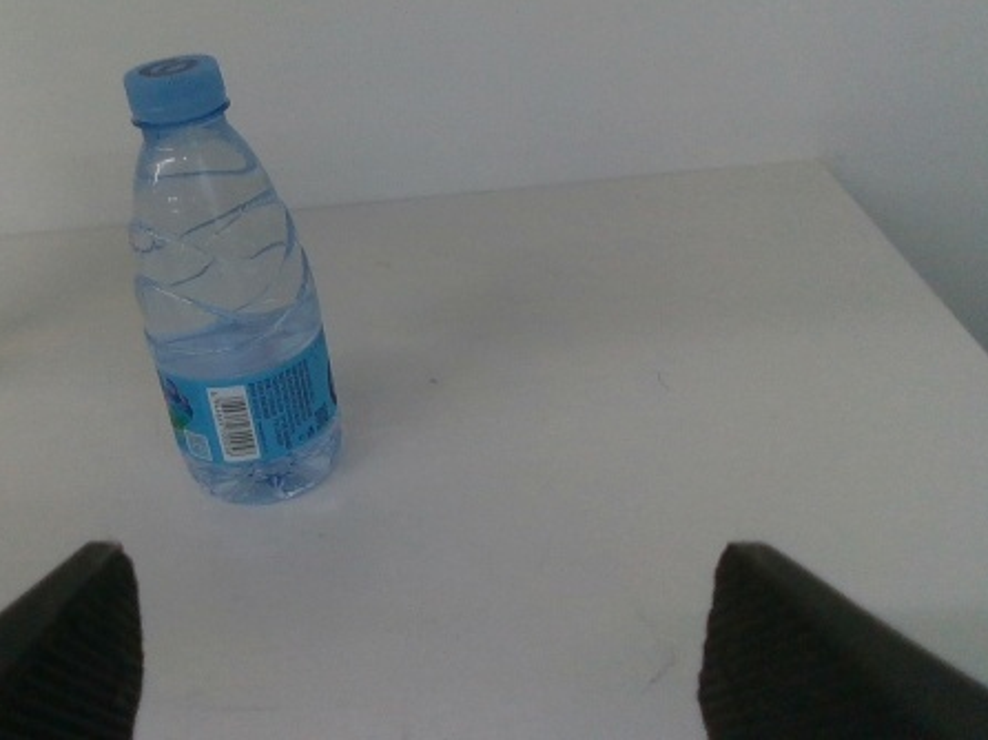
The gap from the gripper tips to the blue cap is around 9.3 inches.
